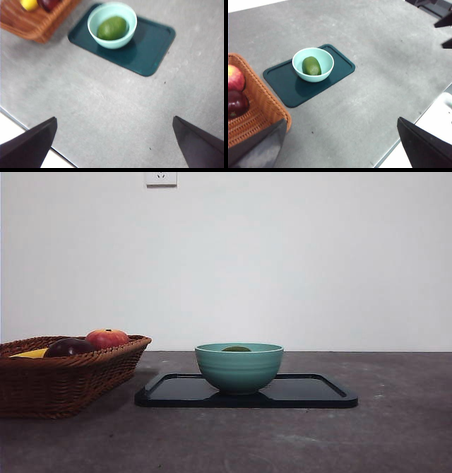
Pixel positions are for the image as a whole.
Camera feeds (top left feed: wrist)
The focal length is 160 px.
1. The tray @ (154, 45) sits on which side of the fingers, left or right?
It's right for the tray @ (154, 45).
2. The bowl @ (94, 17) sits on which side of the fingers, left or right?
It's left for the bowl @ (94, 17).
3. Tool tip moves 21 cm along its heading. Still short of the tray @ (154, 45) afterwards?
yes
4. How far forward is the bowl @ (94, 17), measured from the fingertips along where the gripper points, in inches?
About 13 in.
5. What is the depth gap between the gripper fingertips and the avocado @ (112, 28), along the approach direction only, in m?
The avocado @ (112, 28): 0.30 m.
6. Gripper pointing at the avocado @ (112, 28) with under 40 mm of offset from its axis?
no
